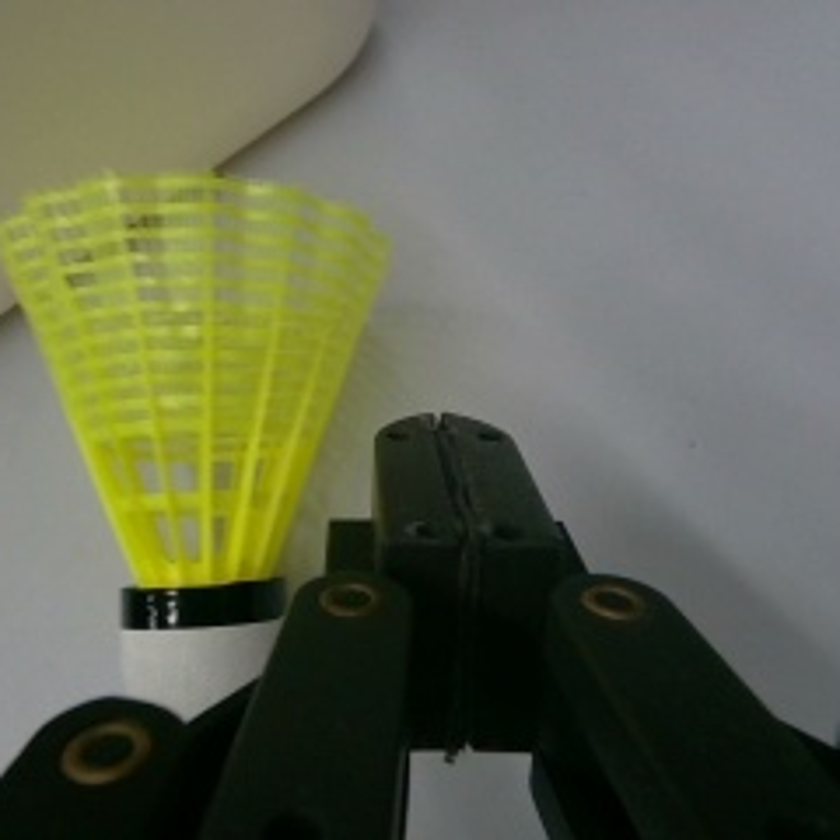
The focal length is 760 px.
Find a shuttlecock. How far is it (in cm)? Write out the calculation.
Location: (187, 400)
Endpoints: (192, 176), (192, 624)
Size in pixels = 624 - 176 = 448 px
Actual size ≈ 6.6 cm
Distance from the camera = focal length · actual size / size in pixels = 760 · 6.6 / 448 = 11.2 cm
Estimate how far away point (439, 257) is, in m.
0.161
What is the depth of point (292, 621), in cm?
6.9
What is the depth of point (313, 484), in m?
0.147
